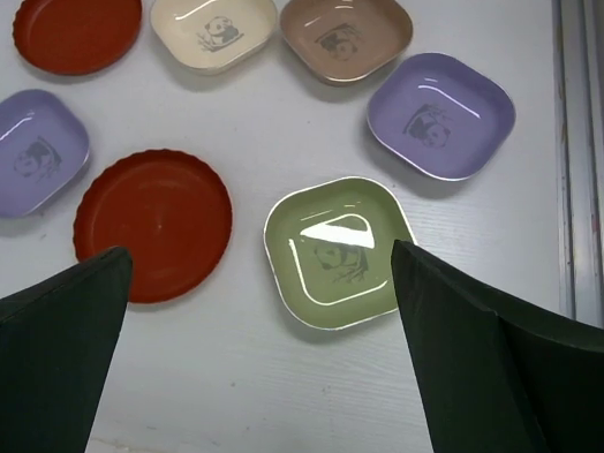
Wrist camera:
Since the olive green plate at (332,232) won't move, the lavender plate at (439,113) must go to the left in the image to meet it.
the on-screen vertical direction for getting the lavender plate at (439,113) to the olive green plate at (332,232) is down
